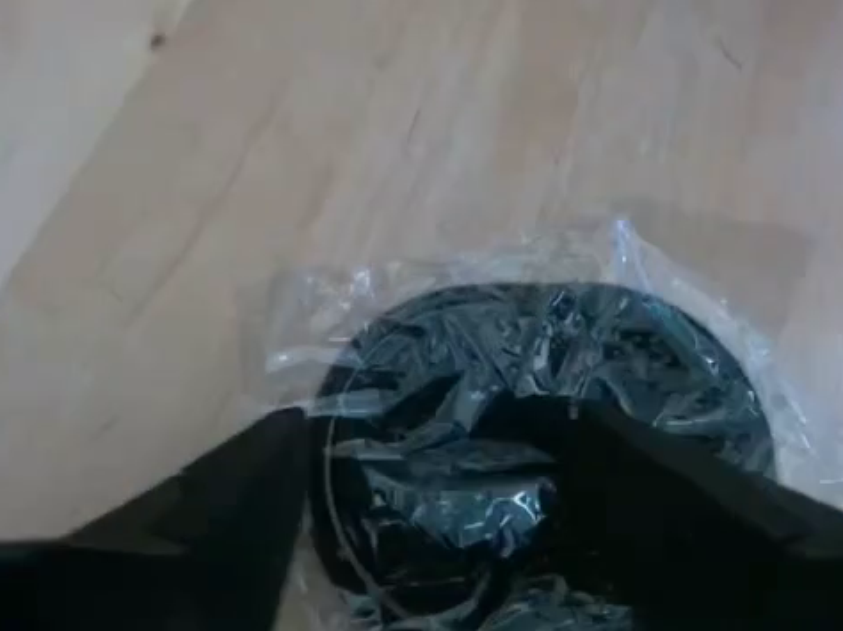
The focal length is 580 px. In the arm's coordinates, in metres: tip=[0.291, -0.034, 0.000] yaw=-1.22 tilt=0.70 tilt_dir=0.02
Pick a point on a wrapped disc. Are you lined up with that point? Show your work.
Wrapped disc: pixel (548, 457)
Spot straight below the gripper: (436, 419)
Offset right in the picture ~ 0.017 m
Offset up in the picture ~ -0.007 m
Picture right, in the arm's axes = (cos(yaw), sin(yaw)) = (cos(-1.22), sin(-1.22)) = (0.344, -0.939)
Picture up, in the arm's axes = (-sin(yaw), cos(yaw)) = (0.939, 0.344)
Move = offset right * picture right + offset up * picture up = 0.017 * (0.344, -0.939) + (-0.007) * (0.939, 0.344) = (-0.001, -0.018) m
Target = tip + move = (0.291, -0.034) + (-0.001, -0.018) = (0.290, -0.052) m
Length of the move = sqrt((-0.001)**2 + (-0.018)**2) = 0.018 m
Lined up (within 0.02 m)? 0.018 < 0.02, so yes
